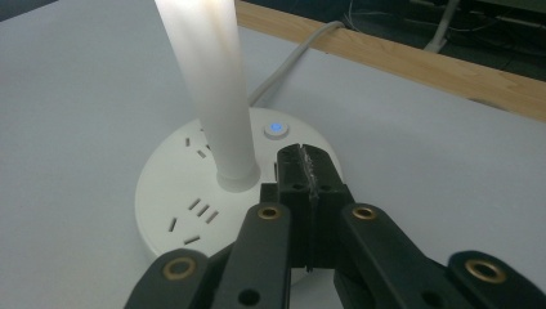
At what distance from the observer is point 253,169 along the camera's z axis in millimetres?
147

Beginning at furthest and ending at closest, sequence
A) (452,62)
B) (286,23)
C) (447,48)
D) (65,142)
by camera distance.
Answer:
(447,48)
(286,23)
(452,62)
(65,142)

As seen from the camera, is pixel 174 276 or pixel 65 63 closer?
pixel 174 276

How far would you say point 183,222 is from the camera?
0.140 meters

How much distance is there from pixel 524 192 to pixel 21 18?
0.565m

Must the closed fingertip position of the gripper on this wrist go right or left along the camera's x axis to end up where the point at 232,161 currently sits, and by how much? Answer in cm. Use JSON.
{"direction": "left", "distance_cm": 2.8}

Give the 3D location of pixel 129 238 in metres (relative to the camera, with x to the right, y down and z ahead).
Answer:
(-0.086, 0.051, 0.166)

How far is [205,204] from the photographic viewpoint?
0.146m

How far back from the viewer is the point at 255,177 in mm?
151

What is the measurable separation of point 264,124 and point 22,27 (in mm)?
379

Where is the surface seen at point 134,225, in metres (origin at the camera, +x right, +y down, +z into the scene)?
(-0.085, 0.044, 0.172)

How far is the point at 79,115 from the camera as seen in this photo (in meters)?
0.240

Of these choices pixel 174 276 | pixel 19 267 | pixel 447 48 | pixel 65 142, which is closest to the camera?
pixel 174 276

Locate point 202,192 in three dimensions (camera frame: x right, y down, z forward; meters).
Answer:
(-0.037, 0.021, 0.151)

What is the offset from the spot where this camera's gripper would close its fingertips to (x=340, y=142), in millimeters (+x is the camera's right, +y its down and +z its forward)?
(42, -16, 97)

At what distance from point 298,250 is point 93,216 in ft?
0.517

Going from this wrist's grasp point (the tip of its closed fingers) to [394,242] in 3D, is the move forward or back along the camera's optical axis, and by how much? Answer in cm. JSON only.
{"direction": "back", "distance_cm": 5.2}

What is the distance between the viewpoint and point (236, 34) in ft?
0.308

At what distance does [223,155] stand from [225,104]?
0.031m

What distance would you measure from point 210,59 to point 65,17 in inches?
15.89

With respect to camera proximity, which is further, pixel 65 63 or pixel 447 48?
pixel 447 48

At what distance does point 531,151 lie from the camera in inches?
7.83

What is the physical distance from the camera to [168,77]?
27.1 cm

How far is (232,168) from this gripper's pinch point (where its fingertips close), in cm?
3.9

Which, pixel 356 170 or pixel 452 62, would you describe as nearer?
pixel 356 170

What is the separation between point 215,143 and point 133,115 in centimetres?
14.8

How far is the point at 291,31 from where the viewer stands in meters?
0.350
